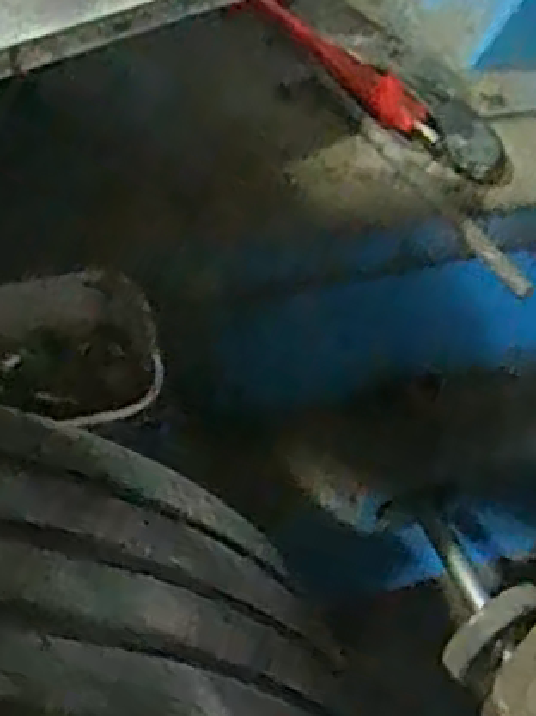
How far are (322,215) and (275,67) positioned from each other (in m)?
0.135

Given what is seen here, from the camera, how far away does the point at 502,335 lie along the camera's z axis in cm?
73.1

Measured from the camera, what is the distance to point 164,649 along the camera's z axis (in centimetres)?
38.0

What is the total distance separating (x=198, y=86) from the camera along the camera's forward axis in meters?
0.686

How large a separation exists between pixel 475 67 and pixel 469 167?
0.394ft

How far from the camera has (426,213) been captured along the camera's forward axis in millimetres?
649

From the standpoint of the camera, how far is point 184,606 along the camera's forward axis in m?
0.407

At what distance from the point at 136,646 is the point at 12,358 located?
0.842ft

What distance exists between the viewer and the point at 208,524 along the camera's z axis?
0.468 metres

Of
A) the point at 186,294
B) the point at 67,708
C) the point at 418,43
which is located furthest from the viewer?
the point at 418,43

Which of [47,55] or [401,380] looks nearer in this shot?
[47,55]

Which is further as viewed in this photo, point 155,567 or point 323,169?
point 323,169

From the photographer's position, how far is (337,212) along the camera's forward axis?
0.655 meters

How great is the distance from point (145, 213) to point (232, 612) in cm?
28.2

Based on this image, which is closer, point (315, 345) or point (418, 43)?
point (315, 345)

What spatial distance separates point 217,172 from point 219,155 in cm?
1.4

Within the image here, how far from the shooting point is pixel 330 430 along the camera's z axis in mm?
720

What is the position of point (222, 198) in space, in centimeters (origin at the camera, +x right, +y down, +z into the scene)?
(-2.8, -10.1, 64.5)

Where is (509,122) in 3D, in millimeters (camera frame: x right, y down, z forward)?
(172, -166, 699)

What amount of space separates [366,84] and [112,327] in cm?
26.1

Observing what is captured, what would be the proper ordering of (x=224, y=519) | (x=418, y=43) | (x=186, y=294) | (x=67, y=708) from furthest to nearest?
1. (x=418, y=43)
2. (x=186, y=294)
3. (x=224, y=519)
4. (x=67, y=708)

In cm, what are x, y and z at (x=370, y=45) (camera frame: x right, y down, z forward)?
(8.1, -24.2, 78.4)

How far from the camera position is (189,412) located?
0.688 m
